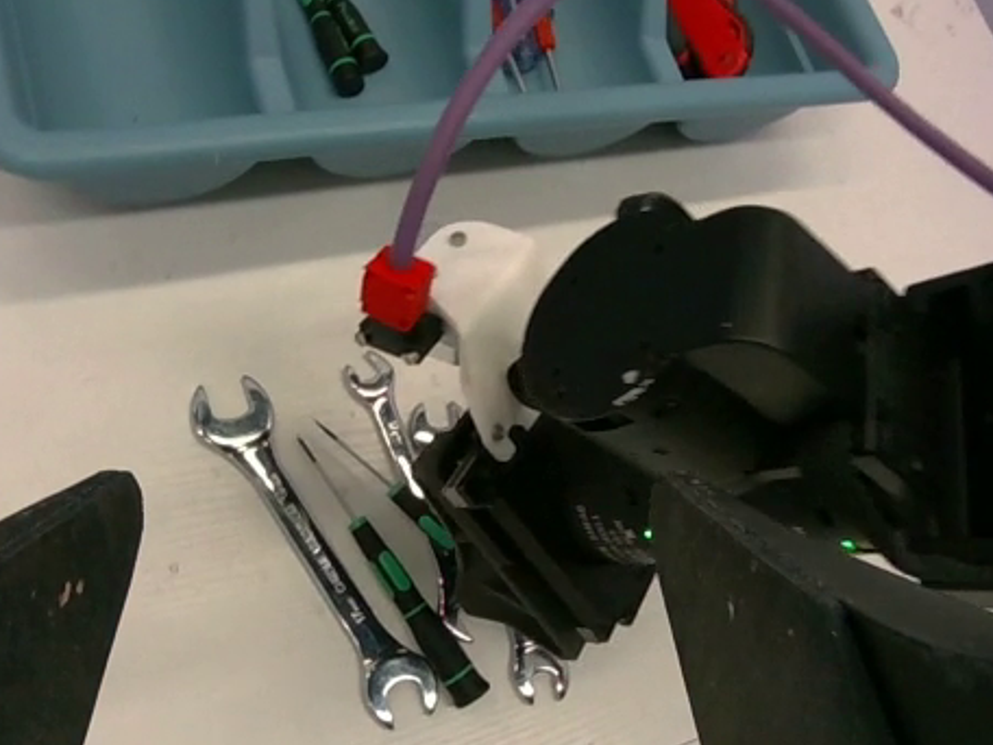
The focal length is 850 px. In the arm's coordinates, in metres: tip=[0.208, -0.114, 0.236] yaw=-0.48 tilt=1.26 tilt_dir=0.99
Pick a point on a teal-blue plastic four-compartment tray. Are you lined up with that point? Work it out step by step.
Teal-blue plastic four-compartment tray: pixel (131, 46)
Spot straight below the gripper: (248, 623)
Offset right in the image ≈ -0.081 m
Offset up in the image ≈ 0.293 m
Image right, in the arm's axes = (cos(yaw), sin(yaw)) = (cos(-0.48), sin(-0.48)) = (0.887, -0.462)
Image up, in the arm's axes = (-sin(yaw), cos(yaw)) = (0.462, 0.887)
Move = offset right × image right + offset up × image up = -0.081 × (0.887, -0.462) + 0.293 × (0.462, 0.887) = (0.064, 0.297) m
Target = tip + move = (0.208, -0.114) + (0.064, 0.297) = (0.272, 0.183) m
Length of the move = √(0.064² + 0.297²) = 0.304 m
Lined up (within 0.02 m)? 0.304 ≥ 0.02, so no
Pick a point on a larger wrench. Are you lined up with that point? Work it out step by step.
Larger wrench: pixel (238, 438)
Spot straight below the gripper: (248, 623)
Offset right in the image ≈ -0.010 m
Offset up in the image ≈ 0.083 m
Image right, in the arm's axes = (cos(yaw), sin(yaw)) = (cos(-0.48), sin(-0.48)) = (0.887, -0.462)
Image up, in the arm's axes = (-sin(yaw), cos(yaw)) = (0.462, 0.887)
Move = offset right × image right + offset up × image up = -0.010 × (0.887, -0.462) + 0.083 × (0.462, 0.887) = (0.029, 0.078) m
Target = tip + move = (0.208, -0.114) + (0.029, 0.078) = (0.237, -0.036) m
Length of the move = √(0.029² + 0.078²) = 0.083 m
Lined up (within 0.02 m)? 0.083 ≥ 0.02, so no
